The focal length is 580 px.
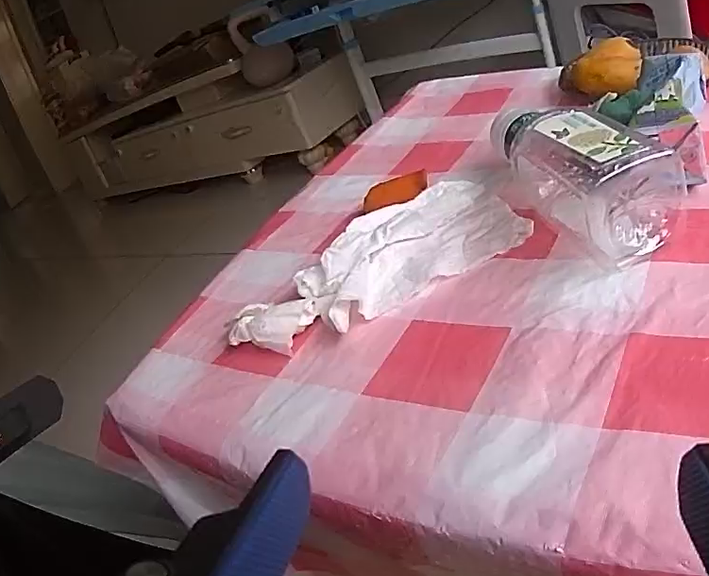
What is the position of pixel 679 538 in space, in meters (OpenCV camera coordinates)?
(0.098, 0.079, 0.148)

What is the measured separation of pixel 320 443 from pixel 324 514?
3.2 centimetres

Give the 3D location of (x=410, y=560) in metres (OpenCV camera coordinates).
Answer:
(0.019, 0.115, 0.228)

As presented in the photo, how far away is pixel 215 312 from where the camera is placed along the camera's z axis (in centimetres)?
38.8

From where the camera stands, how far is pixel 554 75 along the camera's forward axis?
1.728 ft

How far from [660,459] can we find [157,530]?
1.723 ft

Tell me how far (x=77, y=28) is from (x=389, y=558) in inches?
125.40

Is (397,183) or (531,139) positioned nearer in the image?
(531,139)

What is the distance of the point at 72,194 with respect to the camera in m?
3.437

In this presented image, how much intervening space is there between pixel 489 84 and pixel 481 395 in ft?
1.383

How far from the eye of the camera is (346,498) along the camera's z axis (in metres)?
0.223

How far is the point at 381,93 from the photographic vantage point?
5.970ft

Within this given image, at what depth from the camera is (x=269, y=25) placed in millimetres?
1447

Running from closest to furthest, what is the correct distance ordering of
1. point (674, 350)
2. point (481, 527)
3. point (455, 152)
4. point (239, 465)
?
point (481, 527), point (674, 350), point (239, 465), point (455, 152)

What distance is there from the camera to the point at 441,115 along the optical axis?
0.537 metres

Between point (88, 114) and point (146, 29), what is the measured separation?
0.467m

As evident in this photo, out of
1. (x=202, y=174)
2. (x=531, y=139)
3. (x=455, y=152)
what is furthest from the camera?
(x=202, y=174)

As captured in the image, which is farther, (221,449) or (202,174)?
(202,174)

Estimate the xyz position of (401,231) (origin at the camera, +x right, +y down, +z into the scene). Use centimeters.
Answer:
(2.8, -3.4, 35.1)

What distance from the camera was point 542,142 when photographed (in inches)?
11.55

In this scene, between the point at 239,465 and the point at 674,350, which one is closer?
the point at 674,350

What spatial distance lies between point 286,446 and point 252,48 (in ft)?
5.370

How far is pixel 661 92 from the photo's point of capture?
0.951ft
